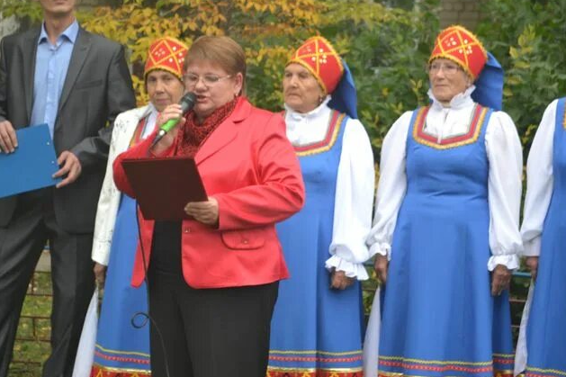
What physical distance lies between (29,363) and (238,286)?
12.5ft

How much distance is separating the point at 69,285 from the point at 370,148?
5.47 feet

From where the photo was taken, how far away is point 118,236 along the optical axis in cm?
664

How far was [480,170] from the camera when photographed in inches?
254

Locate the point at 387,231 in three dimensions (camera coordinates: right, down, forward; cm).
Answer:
(52, 21, 661)

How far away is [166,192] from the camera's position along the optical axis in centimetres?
463

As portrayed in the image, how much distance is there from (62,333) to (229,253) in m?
2.20

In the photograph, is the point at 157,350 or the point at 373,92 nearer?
the point at 157,350

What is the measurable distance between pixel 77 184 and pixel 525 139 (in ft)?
11.6

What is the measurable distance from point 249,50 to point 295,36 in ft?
1.27

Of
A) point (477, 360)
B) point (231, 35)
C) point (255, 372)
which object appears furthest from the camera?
point (231, 35)

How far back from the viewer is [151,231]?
16.5 feet

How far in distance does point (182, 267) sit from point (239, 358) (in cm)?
40

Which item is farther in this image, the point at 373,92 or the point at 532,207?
the point at 373,92

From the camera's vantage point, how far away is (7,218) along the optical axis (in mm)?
6674

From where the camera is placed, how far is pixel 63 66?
6.72 meters

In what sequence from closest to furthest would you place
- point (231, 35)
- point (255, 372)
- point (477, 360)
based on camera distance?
point (255, 372) → point (477, 360) → point (231, 35)

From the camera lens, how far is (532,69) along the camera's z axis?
29.8ft

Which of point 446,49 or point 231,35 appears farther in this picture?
point 231,35

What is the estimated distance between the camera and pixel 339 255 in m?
6.50

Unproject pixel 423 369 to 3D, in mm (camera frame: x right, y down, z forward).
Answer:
(670, 863, 6375)

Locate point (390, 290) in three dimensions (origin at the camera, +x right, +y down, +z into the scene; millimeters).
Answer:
(527, 501, 6580)

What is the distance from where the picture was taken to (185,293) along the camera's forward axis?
16.2ft
